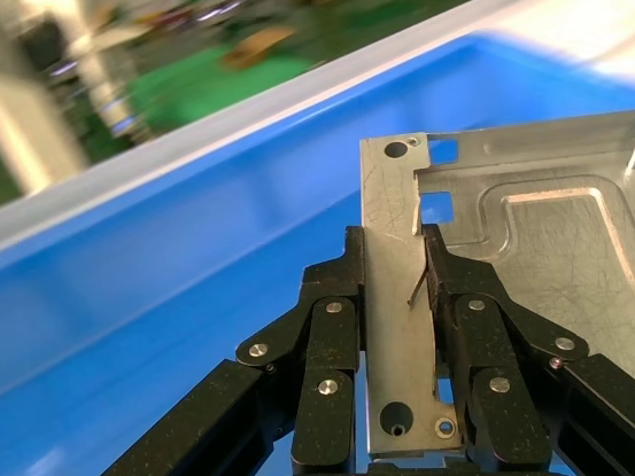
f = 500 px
range to the surface at (385, 305): 149 mm
sensor-to-surface at (543, 361) distance: 102 mm
range the surface at (536, 330) to the surface at (421, 312): 42 mm
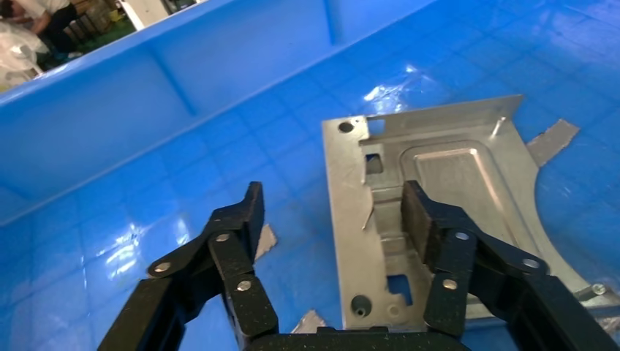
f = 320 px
range to the surface at (594, 205): 191 mm
sensor-to-surface at (129, 74) distance: 239 mm
range the surface at (601, 197) to the surface at (129, 74): 331 mm
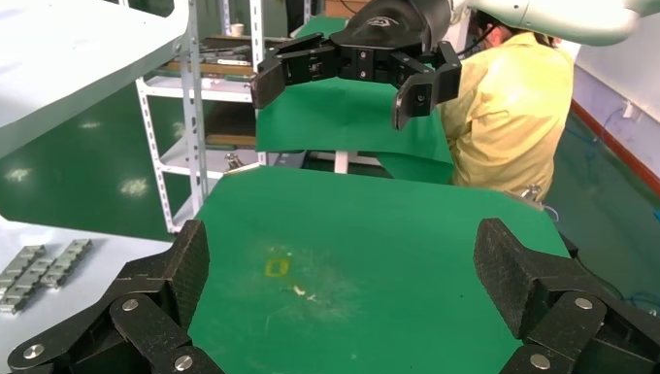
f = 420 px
range to the surface at (123, 61): 461 mm
sensor-to-surface at (95, 174) distance: 2429 mm
range the surface at (352, 267) to the surface at (36, 320): 474 mm
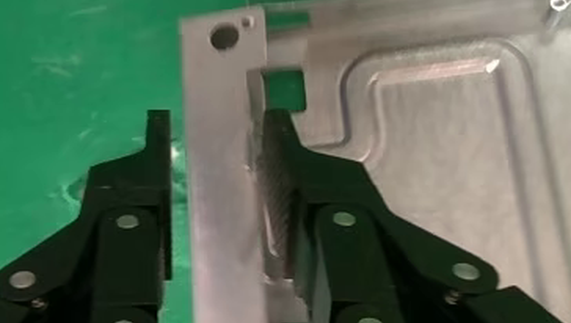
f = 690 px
range to the surface at (61, 279): 105 mm
sensor-to-surface at (424, 14) distance: 206 mm
range the surface at (356, 140) to the surface at (30, 267): 116 mm
